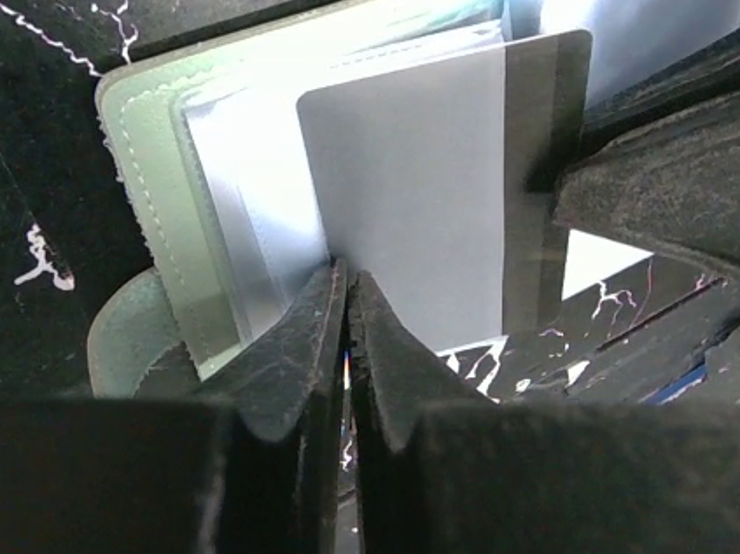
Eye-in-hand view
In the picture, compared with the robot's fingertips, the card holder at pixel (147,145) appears higher.
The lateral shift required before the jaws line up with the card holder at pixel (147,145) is 3.1 centimeters to the left.
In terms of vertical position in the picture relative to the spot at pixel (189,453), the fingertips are further up.
